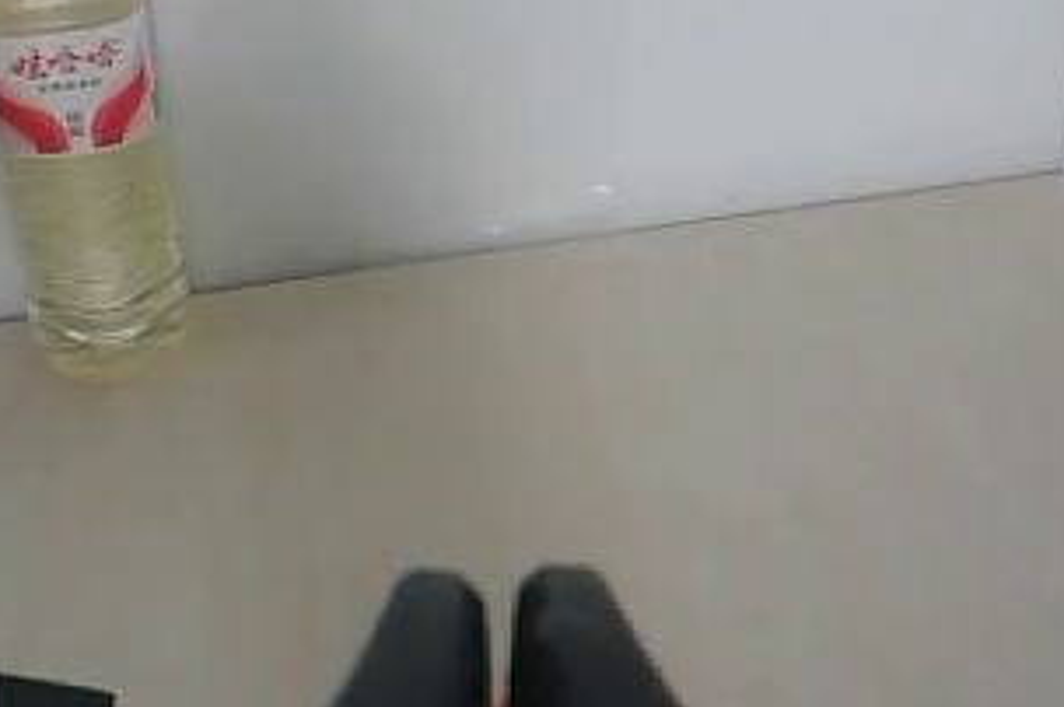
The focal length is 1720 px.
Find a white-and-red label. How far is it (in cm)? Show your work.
Pixel: (68, 92)
Edge pixels: (59, 34), (77, 152)
Apparent size = √((77 − 59)² + (152 − 34)²) = 119 px
True size ≈ 4.0 cm
Distance from the camera = focal length × true size ÷ apparent size = 1720 × 4.0 ÷ 119 = 57.8 cm
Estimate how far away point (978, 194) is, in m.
0.70
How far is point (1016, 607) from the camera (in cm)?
50.6
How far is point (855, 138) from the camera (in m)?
0.74
